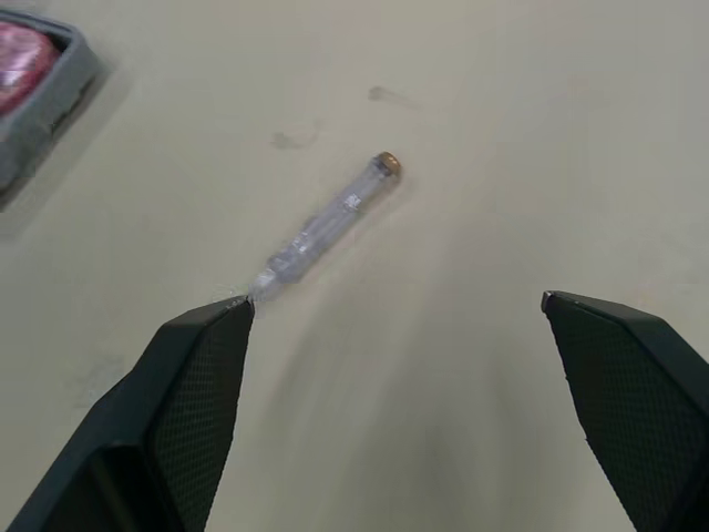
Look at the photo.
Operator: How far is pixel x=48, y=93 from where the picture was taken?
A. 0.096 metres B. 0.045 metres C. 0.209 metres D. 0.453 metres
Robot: C
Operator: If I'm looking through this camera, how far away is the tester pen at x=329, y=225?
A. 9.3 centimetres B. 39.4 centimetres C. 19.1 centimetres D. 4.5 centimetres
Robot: C
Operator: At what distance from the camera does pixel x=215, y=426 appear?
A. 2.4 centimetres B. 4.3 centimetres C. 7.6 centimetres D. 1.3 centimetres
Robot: C
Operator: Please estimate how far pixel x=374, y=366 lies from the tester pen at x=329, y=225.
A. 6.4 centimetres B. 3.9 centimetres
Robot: A
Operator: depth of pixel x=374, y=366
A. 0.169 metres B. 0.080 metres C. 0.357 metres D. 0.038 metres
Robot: A
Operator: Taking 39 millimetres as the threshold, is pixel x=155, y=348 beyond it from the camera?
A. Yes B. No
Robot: A
